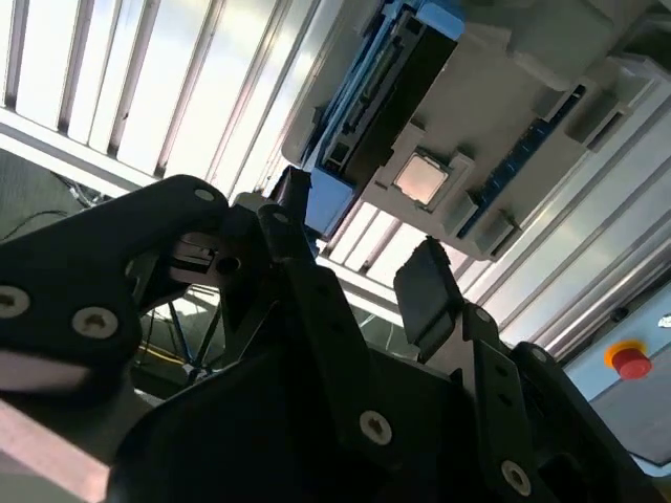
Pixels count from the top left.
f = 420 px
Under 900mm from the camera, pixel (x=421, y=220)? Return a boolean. true
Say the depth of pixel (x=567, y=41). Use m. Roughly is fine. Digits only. 0.16
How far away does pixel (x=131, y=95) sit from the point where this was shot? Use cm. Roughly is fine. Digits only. 32
